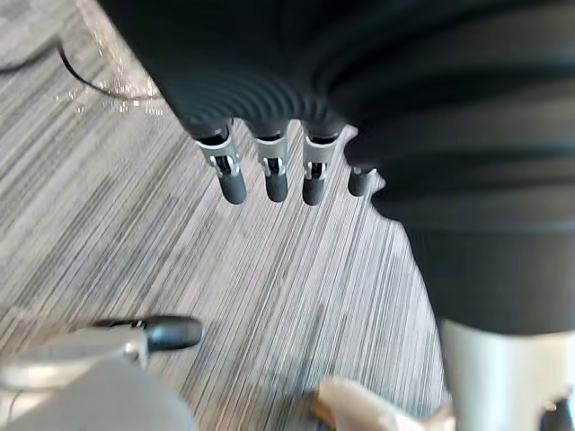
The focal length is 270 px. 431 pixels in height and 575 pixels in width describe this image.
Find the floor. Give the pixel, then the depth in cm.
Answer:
(269, 270), 67.4 cm

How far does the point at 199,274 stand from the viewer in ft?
2.001

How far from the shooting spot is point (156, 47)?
6.7 cm

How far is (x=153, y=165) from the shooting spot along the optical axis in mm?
648

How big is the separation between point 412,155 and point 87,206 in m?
0.698

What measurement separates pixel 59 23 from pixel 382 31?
3.276 feet

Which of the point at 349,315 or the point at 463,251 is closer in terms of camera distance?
the point at 463,251

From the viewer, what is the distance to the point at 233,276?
25.24 inches

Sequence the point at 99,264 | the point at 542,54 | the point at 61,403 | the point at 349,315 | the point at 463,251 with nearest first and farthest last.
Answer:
the point at 542,54, the point at 463,251, the point at 61,403, the point at 99,264, the point at 349,315

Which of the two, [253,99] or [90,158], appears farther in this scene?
[90,158]

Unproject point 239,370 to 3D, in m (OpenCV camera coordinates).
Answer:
(-0.118, 0.311, 0.578)

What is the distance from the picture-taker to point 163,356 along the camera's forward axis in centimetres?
54.3

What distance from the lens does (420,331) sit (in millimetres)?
753

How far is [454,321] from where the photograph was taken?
0.258ft

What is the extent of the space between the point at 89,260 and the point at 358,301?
2.050ft

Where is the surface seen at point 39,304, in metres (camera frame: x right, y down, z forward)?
(-0.477, 0.151, 0.506)

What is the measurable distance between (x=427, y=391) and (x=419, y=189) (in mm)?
843

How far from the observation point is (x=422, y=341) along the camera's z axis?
747 millimetres
